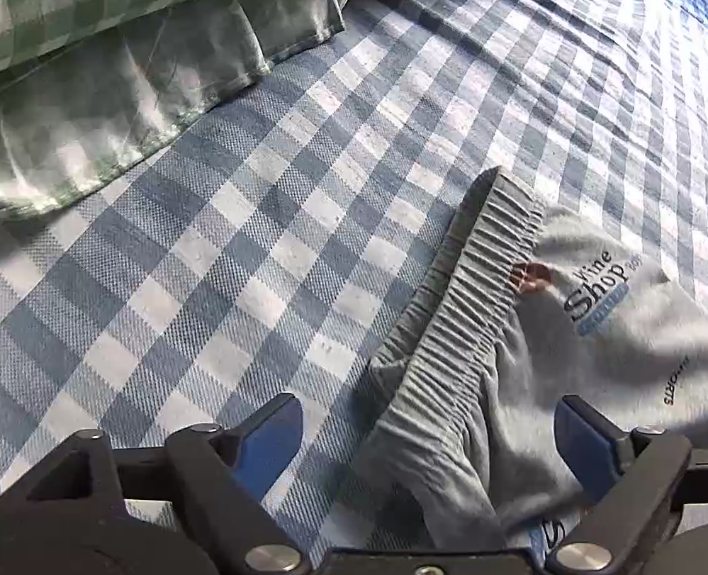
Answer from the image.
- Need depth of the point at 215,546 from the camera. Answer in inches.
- About 2.6 in.
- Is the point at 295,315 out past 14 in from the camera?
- No.
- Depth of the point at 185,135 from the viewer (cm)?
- About 21.0 cm.
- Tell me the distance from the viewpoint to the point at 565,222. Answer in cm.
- About 21.6 cm.
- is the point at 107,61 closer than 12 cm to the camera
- No.
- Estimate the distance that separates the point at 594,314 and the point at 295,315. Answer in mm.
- About 112 mm.
